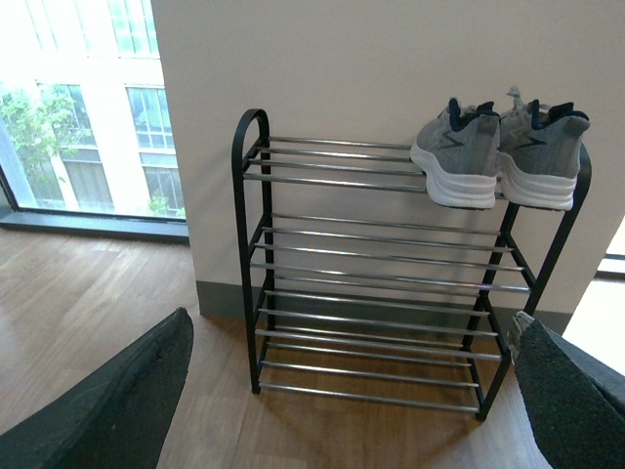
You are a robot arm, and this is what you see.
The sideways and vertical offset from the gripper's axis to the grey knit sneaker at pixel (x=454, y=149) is 15.9 cm right and 6.6 cm down.
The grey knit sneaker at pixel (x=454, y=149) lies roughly 41.0 cm from the fingertips.
